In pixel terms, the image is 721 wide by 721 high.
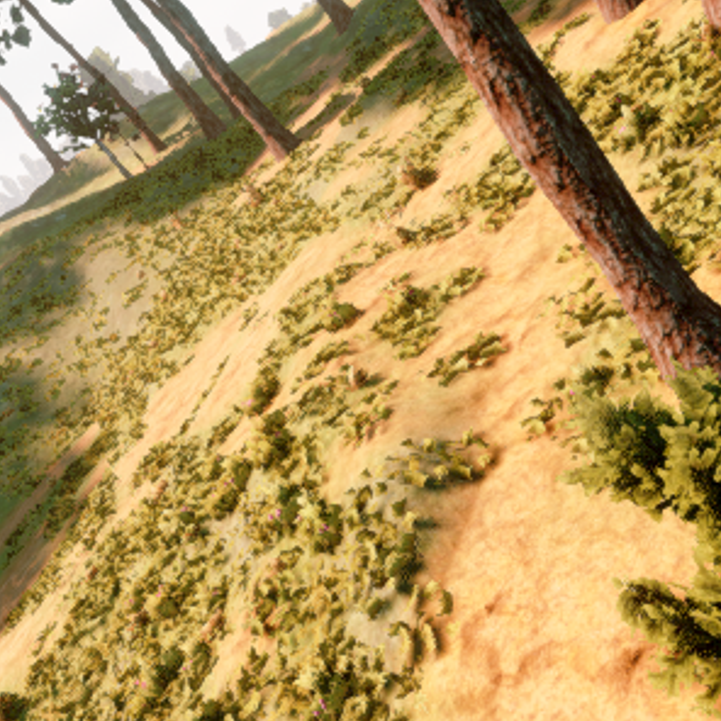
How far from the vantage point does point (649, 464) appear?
2337 millimetres

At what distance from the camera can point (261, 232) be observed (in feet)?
76.5

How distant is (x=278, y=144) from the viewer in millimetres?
27975

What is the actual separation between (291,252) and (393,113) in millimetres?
5451

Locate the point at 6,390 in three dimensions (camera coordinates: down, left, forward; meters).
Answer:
(1.06, 12.90, 28.92)

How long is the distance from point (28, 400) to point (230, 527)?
1899cm

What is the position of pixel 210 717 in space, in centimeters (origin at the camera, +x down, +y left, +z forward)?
(399, 167, 896)

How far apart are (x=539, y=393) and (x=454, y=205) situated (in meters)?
7.34

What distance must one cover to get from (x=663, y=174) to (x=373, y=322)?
504 cm

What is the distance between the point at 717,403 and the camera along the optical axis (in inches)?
93.3

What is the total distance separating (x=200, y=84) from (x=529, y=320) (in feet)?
158

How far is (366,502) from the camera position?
9.01 m

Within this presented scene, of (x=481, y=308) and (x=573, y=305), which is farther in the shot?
(x=481, y=308)

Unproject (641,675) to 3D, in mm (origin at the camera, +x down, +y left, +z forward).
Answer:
(2289, -2059, 5707)

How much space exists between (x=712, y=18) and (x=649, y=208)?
126 inches

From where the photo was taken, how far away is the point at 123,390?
80.0ft

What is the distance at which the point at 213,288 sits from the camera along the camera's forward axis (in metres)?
23.2

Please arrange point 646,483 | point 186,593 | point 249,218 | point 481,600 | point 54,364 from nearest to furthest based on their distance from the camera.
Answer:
point 646,483
point 481,600
point 186,593
point 249,218
point 54,364

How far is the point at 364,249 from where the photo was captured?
17.1 metres

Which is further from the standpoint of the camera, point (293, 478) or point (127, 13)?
point (127, 13)

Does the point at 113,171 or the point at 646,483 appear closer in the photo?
the point at 646,483

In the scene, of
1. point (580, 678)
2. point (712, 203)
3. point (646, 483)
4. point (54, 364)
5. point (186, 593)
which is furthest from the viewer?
point (54, 364)

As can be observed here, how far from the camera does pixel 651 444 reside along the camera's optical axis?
89.3 inches
